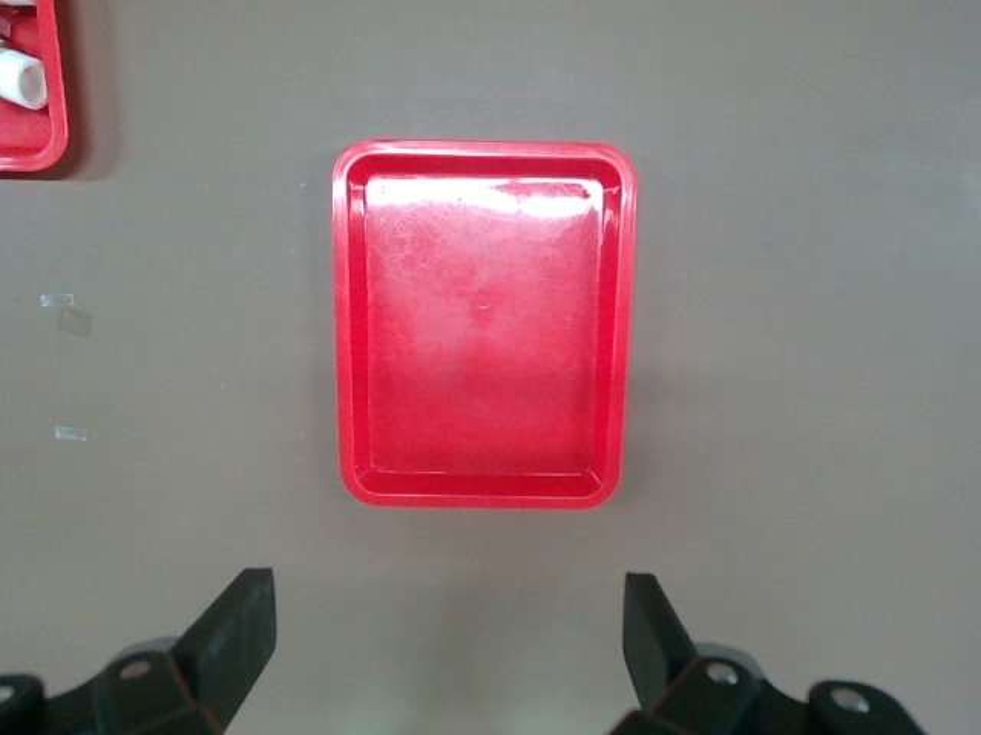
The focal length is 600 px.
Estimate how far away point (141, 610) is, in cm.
61.3
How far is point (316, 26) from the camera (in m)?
0.517
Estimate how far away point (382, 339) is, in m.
0.564
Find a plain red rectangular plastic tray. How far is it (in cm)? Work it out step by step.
Location: (485, 253)
Edge pixels: (480, 505), (484, 142)
Span in pixels = √((484 - 480)² + (505 - 142)²) = 363 px
Actual span ≈ 32.8 cm
Depth = focal length × actual span / span in pixels = 600 × 32.8 / 363 = 54.2 cm
